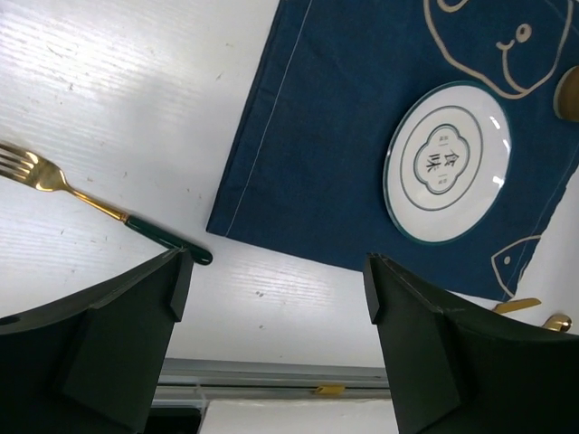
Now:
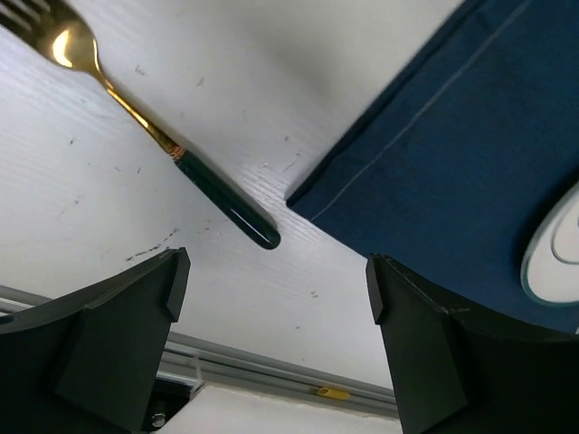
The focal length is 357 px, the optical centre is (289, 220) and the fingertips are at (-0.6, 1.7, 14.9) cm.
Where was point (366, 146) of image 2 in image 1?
[237, 177]
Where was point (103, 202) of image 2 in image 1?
[90, 266]
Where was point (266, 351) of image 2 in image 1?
[248, 357]
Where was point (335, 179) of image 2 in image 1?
[228, 203]
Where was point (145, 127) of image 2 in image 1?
[101, 209]
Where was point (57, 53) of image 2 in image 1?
[43, 185]
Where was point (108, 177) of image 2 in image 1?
[88, 248]
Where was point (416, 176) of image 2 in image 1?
[279, 185]
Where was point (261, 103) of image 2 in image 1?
[164, 174]
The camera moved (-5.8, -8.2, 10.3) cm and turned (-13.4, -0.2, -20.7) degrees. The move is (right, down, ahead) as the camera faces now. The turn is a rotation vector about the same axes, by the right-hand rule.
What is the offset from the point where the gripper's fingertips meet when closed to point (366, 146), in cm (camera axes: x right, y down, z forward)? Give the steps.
In image 1: (237, 177)
Lens distortion: small
With the camera's turn undone = (237, 177) rotated by (13.4, 0.2, 20.7) degrees = (270, 73)
Parallax in x = 270 − 366 = -96 px
Pixels from centre = 270 − 289 = -19 px
Depth = (focal length × move right − pixels from centre × move ahead) / parallax = (357 × (-5.8) − (-19) × 10.3) / (-96) = (-2070.6 − (-195.7)) / (-96) = -1874.9 / (-96) = 19.5 cm
Right of the camera = (x − centre x) × depth / focal length = (366 − 289) × 19.5 / 357 = 4.2 cm
Down from the camera = (y − centre y) × depth / focal length = (146 − 220) × 19.5 / 357 = -4.0 cm
From the fingertips = (right, down, depth) − fingertips = (4.2, -4.0, 19.5) − (-0.6, 1.7, 14.9) = (4.8, -5.7, 4.6) cm
Would closing now pinch that exact spot? no
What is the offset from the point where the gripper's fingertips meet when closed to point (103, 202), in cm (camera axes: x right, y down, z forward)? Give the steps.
In image 1: (90, 266)
Lens distortion: small
With the camera's turn undone = (90, 266) rotated by (13.4, 0.2, 20.7) degrees = (99, 109)
Parallax in y = 109 − 202 = -93 px
Pixels from centre = 109 − 220 = -111 px
Depth = (focal length × move down − pixels from centre × move ahead) / parallax = (357 × (-8.2) − (-111) × 10.3) / (-93) = (-2927.4 − (-1143.3)) / (-93) = -1784.1 / (-93) = 19.2 cm
Right of the camera = (x − centre x) × depth / focal length = (103 − 289) × 19.2 / 357 = -10.0 cm
Down from the camera = (y − centre y) × depth / focal length = (202 − 220) × 19.2 / 357 = -1.0 cm
From the fingertips = (right, down, depth) − fingertips = (-10.0, -1.0, 19.2) − (-0.6, 1.7, 14.9) = (-9.4, -2.7, 4.3) cm
Would closing now pinch that exact spot? no
